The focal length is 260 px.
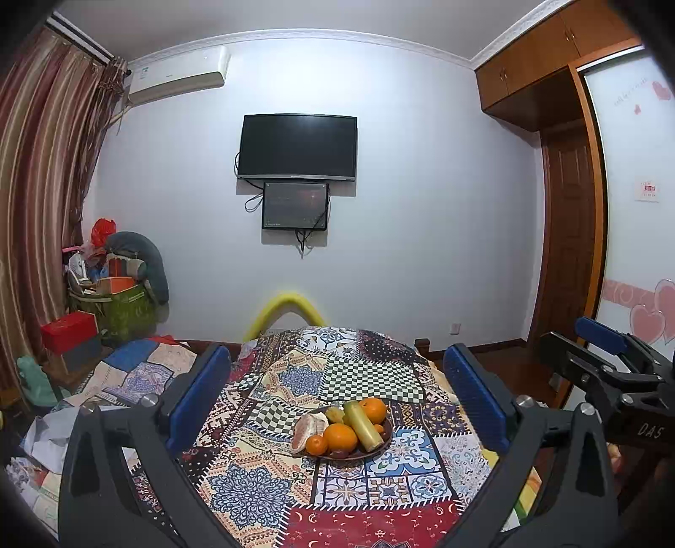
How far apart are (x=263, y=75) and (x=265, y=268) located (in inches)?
53.98

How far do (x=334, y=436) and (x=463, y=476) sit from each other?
250 mm

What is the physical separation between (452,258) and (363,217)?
2.373ft

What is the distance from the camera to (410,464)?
0.348 m

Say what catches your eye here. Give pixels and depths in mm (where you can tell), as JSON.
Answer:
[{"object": "large orange", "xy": [340, 437], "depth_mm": 379}, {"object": "smaller screen", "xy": [294, 205], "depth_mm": 1489}, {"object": "yellow curved tube", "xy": [287, 299], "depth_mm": 1631}, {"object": "patchwork cloth", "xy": [363, 476], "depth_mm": 327}, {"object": "wooden wardrobe", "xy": [549, 72]}, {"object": "small mandarin", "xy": [317, 445], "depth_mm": 358}]

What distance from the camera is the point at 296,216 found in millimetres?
1500

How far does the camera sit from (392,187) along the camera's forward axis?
1615mm

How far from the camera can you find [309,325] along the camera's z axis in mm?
1689

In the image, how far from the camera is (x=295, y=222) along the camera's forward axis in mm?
1507

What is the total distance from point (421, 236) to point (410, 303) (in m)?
0.473

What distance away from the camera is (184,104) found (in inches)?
52.50

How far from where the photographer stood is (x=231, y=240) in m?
1.550

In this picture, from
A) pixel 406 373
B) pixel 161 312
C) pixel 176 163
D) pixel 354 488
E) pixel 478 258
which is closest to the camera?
pixel 354 488

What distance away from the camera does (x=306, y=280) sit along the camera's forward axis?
1654 millimetres

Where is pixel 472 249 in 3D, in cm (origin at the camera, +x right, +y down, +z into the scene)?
(100.7, -17.2, 176.2)

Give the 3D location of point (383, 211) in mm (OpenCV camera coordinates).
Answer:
(290, -391, 1635)

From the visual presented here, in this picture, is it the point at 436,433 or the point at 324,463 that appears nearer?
the point at 324,463
